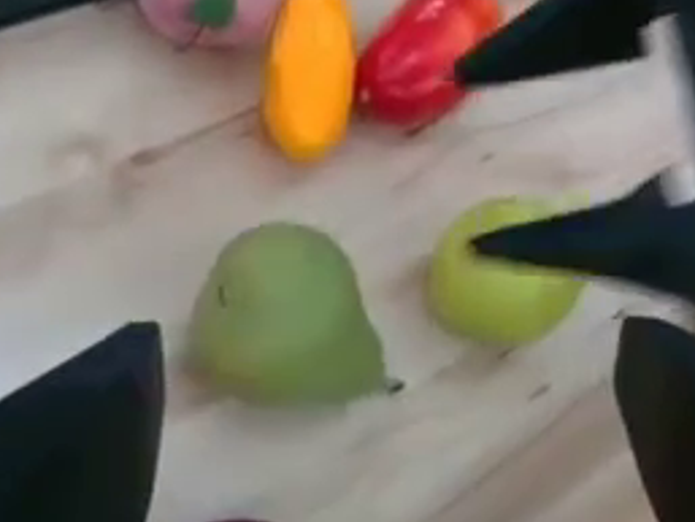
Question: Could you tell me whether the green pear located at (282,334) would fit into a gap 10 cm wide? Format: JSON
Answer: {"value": true}

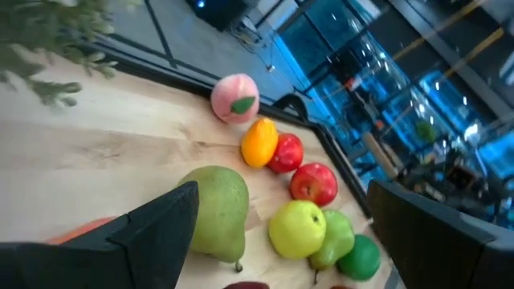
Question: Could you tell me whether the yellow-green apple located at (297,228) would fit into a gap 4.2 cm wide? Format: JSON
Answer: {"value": false}

